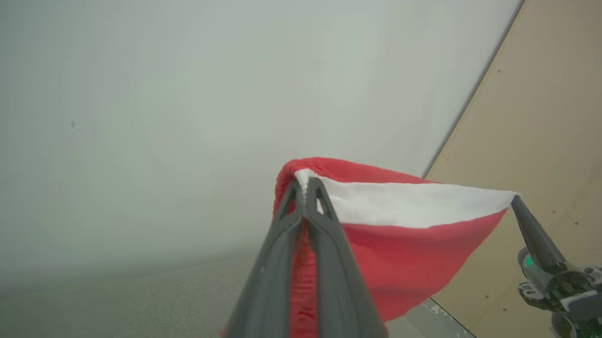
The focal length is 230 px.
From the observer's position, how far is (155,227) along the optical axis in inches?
20.73

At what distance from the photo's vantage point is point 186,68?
1.414 ft

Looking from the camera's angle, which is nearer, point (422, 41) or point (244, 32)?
point (244, 32)

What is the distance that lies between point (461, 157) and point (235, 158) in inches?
38.29

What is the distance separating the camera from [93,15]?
0.323m

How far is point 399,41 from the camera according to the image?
74.5cm

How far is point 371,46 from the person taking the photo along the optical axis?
0.688 m

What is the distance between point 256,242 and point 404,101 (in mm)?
797

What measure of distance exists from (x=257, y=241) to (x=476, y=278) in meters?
0.924

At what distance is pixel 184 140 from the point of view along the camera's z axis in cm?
48.3

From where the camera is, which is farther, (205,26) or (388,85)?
(388,85)

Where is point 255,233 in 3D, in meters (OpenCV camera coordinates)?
(-0.153, 0.172, 0.739)

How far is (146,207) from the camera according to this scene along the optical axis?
0.494m

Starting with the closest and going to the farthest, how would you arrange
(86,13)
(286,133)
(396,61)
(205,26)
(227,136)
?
(86,13), (205,26), (227,136), (286,133), (396,61)

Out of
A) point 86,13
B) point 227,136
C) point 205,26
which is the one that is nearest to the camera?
point 86,13

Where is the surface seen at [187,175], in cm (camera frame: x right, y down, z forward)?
(-26.4, -1.1, 52.0)

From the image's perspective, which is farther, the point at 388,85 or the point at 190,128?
the point at 388,85

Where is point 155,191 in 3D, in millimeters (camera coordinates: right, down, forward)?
(-321, 25, 492)

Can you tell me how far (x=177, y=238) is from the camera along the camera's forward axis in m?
0.575

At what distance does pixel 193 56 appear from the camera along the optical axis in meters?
0.429

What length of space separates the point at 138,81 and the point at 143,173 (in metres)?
0.179

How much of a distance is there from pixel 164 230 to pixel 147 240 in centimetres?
4.1

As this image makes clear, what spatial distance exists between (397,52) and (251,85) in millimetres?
547
